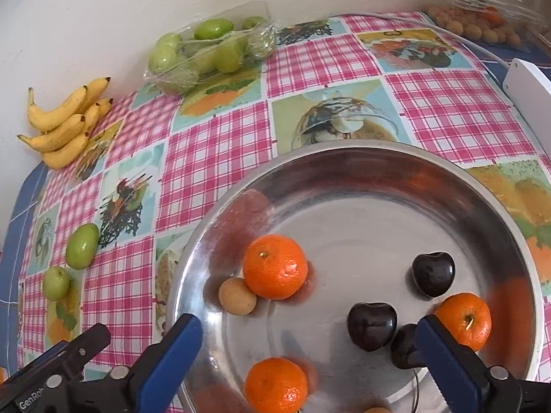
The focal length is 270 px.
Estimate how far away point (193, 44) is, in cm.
25.4
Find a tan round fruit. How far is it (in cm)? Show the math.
Location: (237, 300)
Edge pixels: (224, 282), (248, 313)
Span in the image = sqrt((248 - 224)^2 + (313 - 282)^2) = 39 px
True span ≈ 2.5 cm
Depth = focal length * true span / span in the image = 270 * 2.5 / 39 = 17.3 cm
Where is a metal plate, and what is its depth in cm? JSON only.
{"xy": [363, 205], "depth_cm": 18.6}
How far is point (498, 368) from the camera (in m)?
0.06
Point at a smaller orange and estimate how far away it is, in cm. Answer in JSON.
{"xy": [465, 313], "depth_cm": 12.3}
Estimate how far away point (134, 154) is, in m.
0.28
